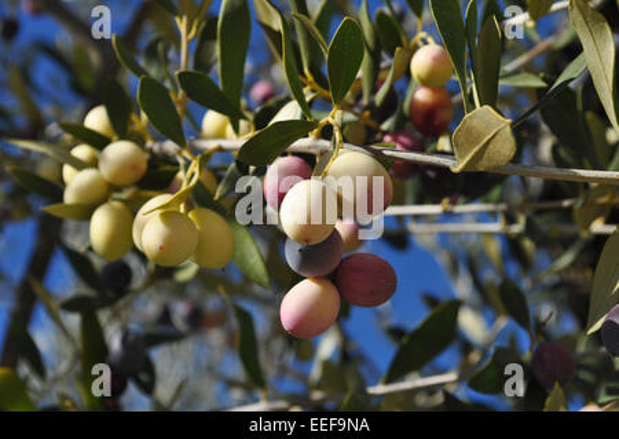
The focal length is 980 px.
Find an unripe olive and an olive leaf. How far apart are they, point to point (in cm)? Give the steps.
Unripe olive: pixel (361, 180), depth ≈ 24.5 cm
Olive leaf: pixel (344, 58), depth ≈ 26.1 cm
Offset across the image ≈ 3.3 cm
Depth offset = 26.1 − 24.5 = 1.6 cm
Straight-line distance = √(offset across the image² + depth offset²) = √(3.3² + 1.6²) = 3.7 cm
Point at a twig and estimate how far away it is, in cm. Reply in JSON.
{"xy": [372, 391], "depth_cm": 35.4}
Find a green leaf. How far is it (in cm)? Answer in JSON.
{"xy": [91, 357], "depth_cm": 35.8}
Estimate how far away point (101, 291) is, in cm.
38.6
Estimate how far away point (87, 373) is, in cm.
35.8
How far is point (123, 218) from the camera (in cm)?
29.6
